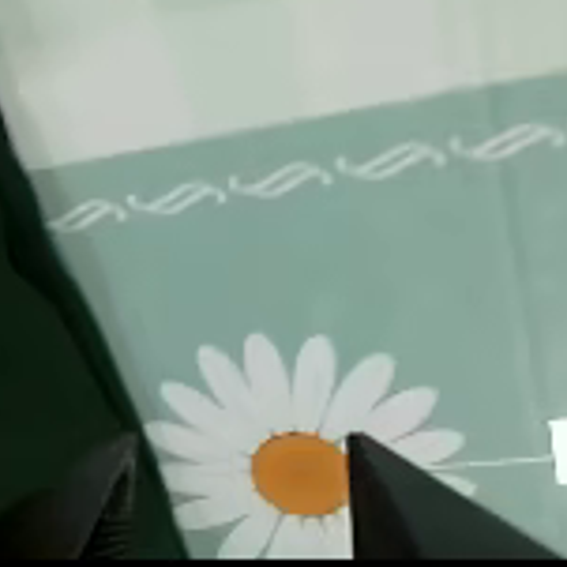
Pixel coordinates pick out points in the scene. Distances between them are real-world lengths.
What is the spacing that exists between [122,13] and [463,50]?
0.359 feet

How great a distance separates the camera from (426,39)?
0.27 metres

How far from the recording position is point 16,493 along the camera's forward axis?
35.7 cm

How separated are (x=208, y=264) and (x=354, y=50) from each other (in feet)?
0.29

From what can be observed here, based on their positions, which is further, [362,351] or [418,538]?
[362,351]

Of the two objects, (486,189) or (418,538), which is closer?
(418,538)

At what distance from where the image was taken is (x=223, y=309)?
1.021 feet

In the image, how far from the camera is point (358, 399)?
1.052 feet

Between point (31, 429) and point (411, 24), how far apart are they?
210mm

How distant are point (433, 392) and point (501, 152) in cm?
9.0

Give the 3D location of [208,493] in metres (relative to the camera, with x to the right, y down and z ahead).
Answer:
(-0.030, 0.085, 0.345)

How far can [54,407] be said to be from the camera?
0.33 metres

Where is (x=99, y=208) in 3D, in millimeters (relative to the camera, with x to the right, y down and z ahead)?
(-65, -27, 301)

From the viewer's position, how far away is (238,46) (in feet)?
0.91

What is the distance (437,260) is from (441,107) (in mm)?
52

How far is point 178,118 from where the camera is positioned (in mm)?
287

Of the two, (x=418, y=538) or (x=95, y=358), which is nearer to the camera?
(x=418, y=538)

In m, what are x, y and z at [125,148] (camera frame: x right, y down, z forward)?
(-0.054, -0.046, 0.292)

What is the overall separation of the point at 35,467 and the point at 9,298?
78 millimetres

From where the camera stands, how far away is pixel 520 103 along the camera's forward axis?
27.7 centimetres

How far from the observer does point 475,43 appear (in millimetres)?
272
